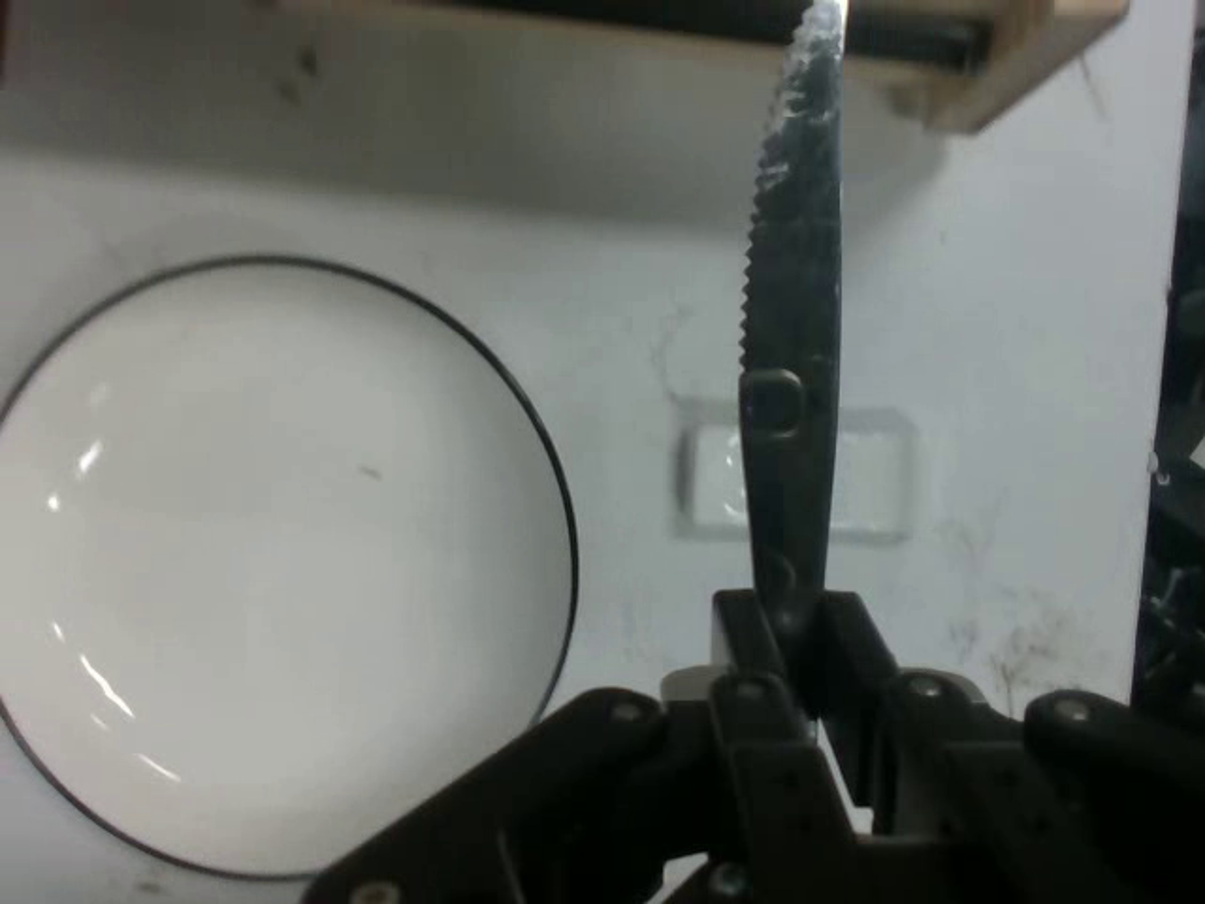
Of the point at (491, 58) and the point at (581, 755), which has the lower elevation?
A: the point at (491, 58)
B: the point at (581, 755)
A
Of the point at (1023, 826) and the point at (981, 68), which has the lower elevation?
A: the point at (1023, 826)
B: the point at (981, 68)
B
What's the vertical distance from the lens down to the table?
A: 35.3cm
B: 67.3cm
A
